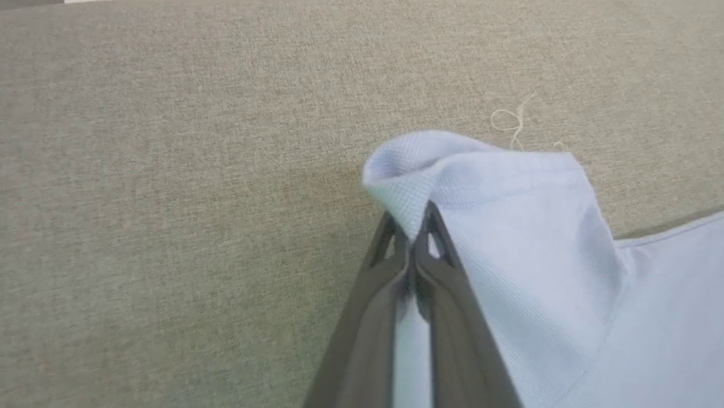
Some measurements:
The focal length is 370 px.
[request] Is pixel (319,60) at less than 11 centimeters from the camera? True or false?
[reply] False
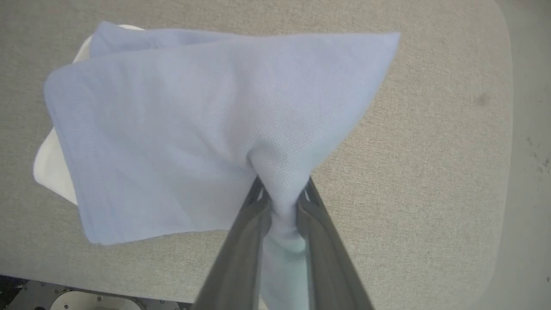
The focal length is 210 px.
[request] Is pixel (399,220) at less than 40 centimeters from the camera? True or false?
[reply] True
